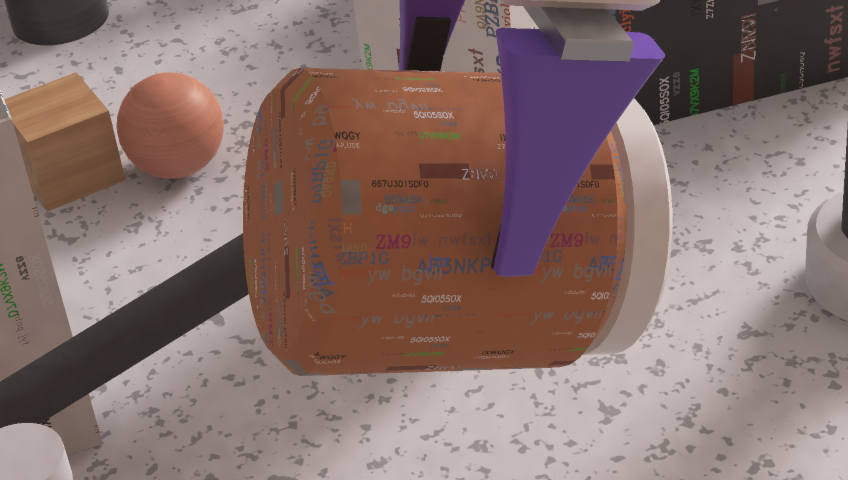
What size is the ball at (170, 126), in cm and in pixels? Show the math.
Real size ≈ 5.6 cm
Edge pixels: (170, 72), (170, 178)
Size in pixels = 178 - 72 = 106 px
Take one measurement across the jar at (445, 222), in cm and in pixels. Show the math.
Real size ≈ 12.9 cm
Edge pixels: (243, 222), (671, 222)
Size in pixels = 671 - 243 = 428 px
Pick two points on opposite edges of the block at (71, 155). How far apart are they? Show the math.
Real size ≈ 6.4 cm
Edge pixels: (45, 84), (87, 195)
Size in pixels = √((87 - 45)² + (195 - 84)²) = 119 px
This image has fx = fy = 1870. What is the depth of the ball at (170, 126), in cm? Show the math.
Depth = focal length · real size / size in pixels = 1870 · 5.6 / 106 = 98.8 cm
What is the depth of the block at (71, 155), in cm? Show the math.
Depth = focal length · real size / size in pixels = 1870 · 6.4 / 119 = 100.6 cm
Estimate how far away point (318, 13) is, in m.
1.128
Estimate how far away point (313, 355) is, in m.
0.518
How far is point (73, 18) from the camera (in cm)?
112.0
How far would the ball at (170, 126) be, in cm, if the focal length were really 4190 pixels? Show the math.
Depth = focal length · real size / size in pixels = 4190 · 5.6 / 106 = 221.4 cm
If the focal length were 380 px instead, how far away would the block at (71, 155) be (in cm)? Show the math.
Depth = focal length · real size / size in pixels = 380 · 6.4 / 119 = 20.4 cm
